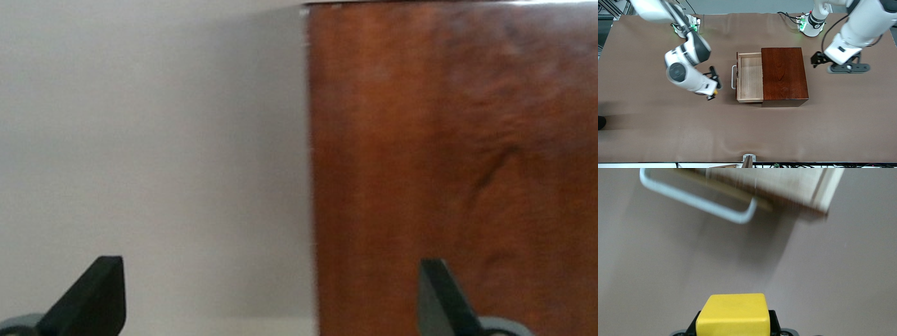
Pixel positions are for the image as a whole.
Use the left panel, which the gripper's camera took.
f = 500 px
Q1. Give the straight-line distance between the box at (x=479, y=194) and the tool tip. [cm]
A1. 27.4

